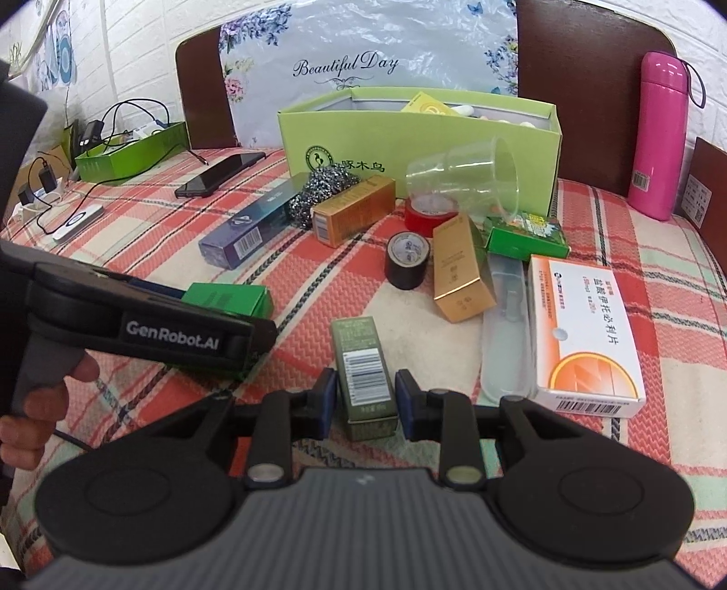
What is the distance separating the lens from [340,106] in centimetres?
39.9

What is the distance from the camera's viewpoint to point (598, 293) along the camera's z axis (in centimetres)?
17.9

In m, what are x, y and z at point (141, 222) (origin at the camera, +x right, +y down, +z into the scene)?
(-0.284, -0.092, 0.352)

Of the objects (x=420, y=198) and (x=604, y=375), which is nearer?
(x=604, y=375)

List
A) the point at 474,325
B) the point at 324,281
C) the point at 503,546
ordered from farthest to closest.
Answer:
1. the point at 324,281
2. the point at 474,325
3. the point at 503,546

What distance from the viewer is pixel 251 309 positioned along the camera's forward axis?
187 mm

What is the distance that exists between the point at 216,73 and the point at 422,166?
1.646ft

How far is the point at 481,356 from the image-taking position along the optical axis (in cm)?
17.9

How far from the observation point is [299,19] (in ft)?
1.20

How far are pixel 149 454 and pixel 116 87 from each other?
3.567 ft

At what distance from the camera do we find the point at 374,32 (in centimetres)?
34.7

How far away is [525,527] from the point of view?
39mm

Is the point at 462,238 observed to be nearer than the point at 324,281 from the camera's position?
Yes

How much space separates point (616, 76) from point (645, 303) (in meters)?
0.28

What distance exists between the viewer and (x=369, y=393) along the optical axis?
12.8 cm

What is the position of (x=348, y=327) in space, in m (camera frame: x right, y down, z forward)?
(-0.008, 0.015, 0.154)

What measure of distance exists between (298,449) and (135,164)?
67.1 centimetres

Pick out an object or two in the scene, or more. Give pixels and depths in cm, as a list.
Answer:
- narrow olive box (365, 376): 13.4 cm
